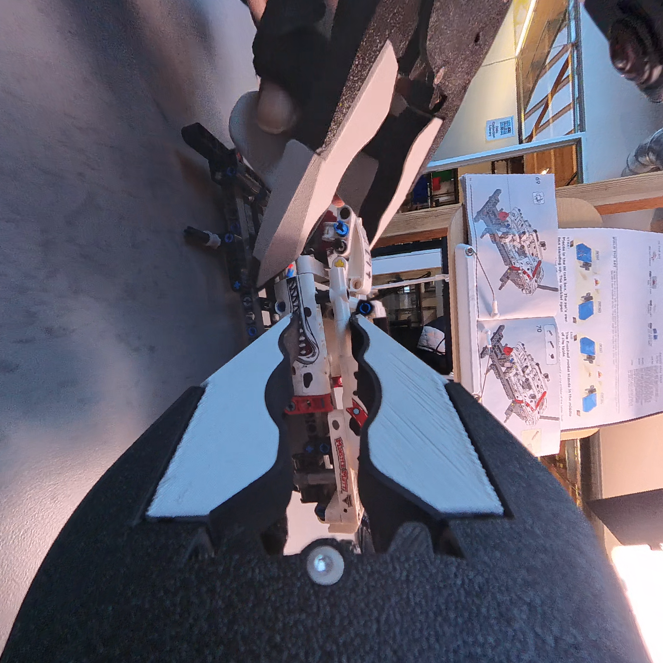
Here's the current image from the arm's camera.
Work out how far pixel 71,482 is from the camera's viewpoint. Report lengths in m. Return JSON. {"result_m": 0.097}
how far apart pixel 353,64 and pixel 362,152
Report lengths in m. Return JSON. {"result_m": 0.085}
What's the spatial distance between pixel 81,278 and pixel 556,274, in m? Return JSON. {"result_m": 0.538}
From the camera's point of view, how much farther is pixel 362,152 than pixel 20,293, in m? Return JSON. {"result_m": 0.100}
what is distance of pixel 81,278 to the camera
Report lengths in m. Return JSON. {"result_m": 0.108}
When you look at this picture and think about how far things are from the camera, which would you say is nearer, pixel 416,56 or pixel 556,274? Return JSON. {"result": "pixel 416,56"}
